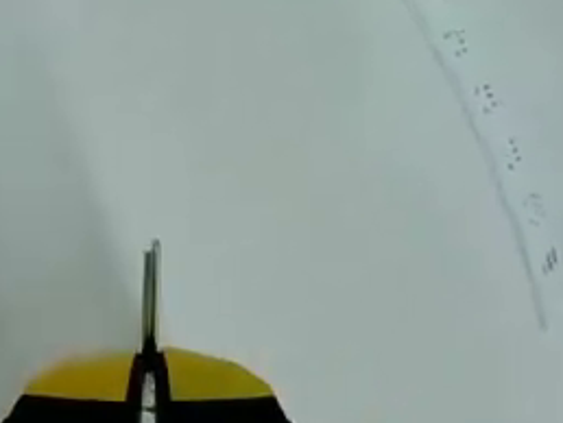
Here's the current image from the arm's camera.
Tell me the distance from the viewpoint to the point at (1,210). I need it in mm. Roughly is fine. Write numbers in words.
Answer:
one hundred forty-six millimetres
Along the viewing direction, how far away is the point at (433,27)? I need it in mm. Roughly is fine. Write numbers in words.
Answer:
two hundred ninety millimetres
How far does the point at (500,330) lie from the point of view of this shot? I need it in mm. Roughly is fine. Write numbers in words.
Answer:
two hundred sixty-one millimetres
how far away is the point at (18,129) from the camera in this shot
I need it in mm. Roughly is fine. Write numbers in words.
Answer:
one hundred fifty-four millimetres
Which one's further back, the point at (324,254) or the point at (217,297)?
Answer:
the point at (324,254)
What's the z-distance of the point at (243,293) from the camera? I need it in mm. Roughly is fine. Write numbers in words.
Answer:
one hundred eighty-six millimetres
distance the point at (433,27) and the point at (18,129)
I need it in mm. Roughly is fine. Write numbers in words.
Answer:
two hundred sixty-five millimetres
